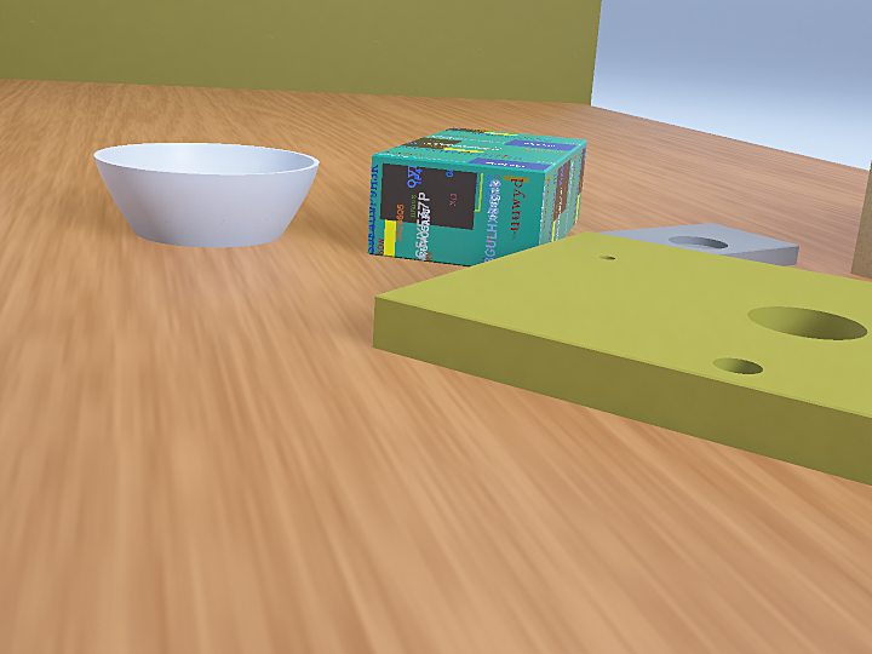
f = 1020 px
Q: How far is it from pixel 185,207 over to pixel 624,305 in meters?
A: 0.172
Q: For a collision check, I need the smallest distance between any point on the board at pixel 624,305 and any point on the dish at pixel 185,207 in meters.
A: 0.096
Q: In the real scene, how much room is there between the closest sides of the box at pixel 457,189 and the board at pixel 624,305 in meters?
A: 0.008
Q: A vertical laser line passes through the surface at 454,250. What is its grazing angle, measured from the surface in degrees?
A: 0
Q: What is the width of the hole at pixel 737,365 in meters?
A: 0.011
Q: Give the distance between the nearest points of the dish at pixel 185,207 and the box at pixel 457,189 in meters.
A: 0.026
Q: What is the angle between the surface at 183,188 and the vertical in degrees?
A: 19
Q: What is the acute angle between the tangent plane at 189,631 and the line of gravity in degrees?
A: 90
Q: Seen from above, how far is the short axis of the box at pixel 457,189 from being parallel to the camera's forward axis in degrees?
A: 75
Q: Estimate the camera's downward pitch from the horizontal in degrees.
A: 17
